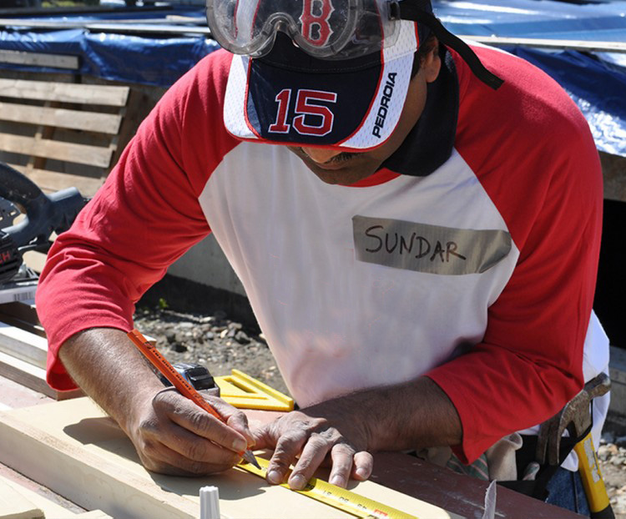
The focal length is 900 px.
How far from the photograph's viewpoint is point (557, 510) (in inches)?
63.2

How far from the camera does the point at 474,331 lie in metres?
2.01

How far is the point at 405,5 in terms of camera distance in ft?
5.65

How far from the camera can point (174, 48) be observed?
603cm

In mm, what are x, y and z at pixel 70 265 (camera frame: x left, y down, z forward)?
(572, 15, 2124)

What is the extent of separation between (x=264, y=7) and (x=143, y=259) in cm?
76

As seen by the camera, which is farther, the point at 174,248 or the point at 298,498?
the point at 174,248

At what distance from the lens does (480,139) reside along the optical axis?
1.89 m

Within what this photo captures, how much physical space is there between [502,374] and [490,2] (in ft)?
21.7

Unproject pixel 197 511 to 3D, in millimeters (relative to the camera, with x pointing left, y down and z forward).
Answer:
(183, 398, 1422)

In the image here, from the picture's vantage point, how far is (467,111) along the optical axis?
1901 millimetres

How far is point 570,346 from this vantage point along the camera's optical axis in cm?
190

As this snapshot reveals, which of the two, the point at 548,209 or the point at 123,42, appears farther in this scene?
the point at 123,42

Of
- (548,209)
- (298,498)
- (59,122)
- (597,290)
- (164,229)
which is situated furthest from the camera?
(59,122)

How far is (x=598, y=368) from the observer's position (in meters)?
2.19

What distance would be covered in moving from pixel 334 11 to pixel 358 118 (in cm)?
20

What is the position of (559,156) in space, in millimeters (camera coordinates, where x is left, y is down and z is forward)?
(-503, -210, 1832)

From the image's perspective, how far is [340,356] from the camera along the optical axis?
2106 mm

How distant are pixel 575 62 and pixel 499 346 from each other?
3.03m

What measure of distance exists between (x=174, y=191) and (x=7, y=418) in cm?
68

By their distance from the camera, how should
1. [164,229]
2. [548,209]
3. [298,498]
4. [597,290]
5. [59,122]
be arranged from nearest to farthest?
[298,498] → [548,209] → [164,229] → [597,290] → [59,122]

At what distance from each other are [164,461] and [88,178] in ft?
18.5
